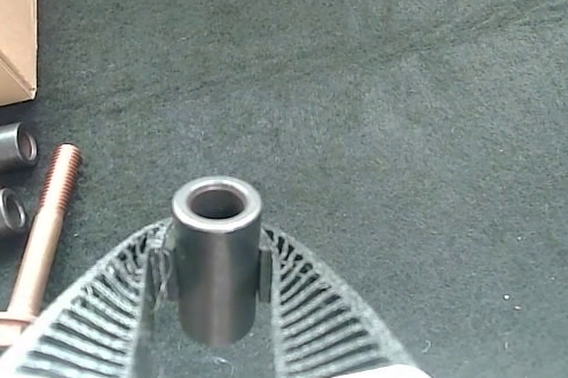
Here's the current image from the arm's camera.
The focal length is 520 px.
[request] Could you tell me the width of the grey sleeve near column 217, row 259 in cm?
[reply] 1.9
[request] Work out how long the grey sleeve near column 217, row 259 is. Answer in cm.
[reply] 4.1
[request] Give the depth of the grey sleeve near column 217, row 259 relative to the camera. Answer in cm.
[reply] 11.0
